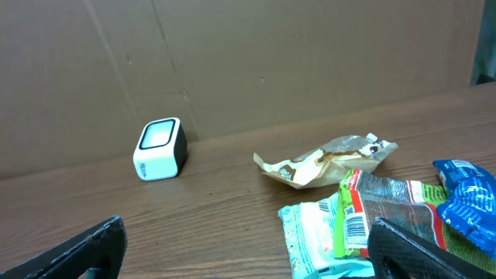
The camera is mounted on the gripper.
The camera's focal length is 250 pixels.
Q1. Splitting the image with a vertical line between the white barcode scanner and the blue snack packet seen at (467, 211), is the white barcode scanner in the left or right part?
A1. left

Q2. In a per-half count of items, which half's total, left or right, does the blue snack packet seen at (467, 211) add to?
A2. right

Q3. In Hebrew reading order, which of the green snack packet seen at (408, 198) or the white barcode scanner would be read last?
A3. the white barcode scanner

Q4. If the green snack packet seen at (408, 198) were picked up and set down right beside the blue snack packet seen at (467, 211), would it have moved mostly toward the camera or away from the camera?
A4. toward the camera

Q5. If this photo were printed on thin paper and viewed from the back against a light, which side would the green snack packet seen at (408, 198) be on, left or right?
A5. left

